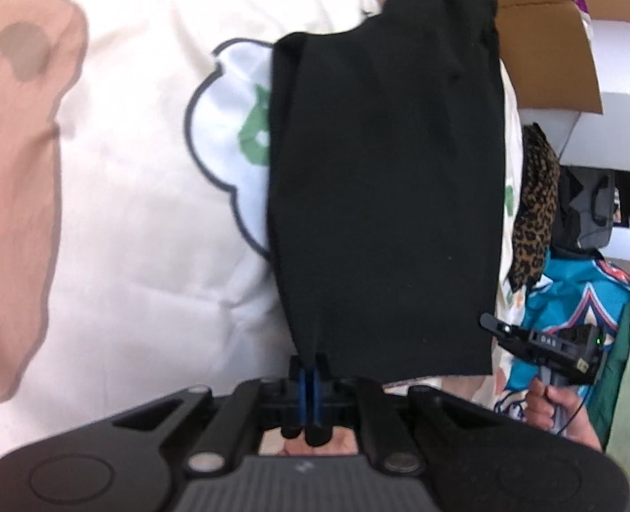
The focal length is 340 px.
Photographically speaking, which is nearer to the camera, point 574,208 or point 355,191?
point 355,191

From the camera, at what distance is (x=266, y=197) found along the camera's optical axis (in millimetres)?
163

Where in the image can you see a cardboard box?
(546, 31)

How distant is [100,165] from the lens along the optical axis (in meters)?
0.105

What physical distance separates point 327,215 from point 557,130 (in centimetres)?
69.9

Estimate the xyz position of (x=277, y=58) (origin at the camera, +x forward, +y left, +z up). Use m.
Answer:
(0.157, 0.019, 0.106)

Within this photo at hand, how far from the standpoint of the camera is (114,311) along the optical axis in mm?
115

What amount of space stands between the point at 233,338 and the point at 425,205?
0.176m

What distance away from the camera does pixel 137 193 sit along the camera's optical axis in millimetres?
118

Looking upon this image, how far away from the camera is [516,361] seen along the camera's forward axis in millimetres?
585

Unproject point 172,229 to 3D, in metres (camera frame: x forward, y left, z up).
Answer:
(0.131, 0.059, 0.012)

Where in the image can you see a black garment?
(384,193)

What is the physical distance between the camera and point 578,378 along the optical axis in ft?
0.994

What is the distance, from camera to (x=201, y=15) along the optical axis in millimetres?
127

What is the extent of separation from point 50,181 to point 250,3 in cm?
13.9

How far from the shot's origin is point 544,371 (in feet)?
1.099

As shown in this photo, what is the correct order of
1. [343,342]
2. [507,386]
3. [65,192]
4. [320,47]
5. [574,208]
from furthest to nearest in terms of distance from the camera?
[574,208]
[507,386]
[343,342]
[320,47]
[65,192]

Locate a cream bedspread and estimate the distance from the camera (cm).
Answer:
(142, 184), 11.9 cm

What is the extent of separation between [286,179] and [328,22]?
123 millimetres

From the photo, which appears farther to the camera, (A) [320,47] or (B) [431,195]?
(B) [431,195]

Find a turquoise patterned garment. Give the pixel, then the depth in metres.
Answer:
(578,293), 0.537 metres
